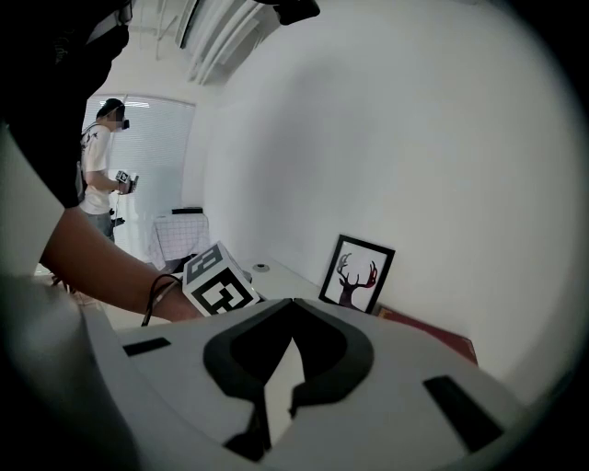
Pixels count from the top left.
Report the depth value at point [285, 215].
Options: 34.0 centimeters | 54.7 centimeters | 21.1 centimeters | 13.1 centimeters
54.7 centimeters
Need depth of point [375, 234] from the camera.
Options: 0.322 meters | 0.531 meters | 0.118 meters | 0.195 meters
0.322 meters
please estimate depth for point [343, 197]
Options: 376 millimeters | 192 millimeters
376 millimeters
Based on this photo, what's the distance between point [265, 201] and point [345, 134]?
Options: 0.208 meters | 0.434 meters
0.434 meters
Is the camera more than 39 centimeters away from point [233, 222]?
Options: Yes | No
Yes
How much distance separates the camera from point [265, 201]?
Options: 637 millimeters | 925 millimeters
637 millimeters
